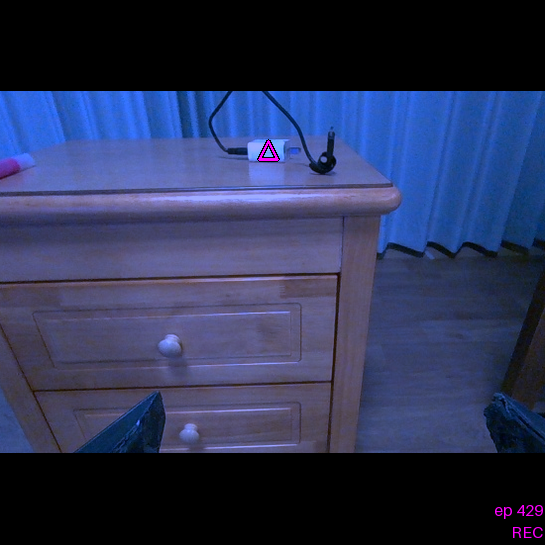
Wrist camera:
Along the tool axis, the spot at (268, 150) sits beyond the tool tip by 0.438 m.
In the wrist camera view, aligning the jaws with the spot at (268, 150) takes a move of 0.033 m left and 0.003 m up.
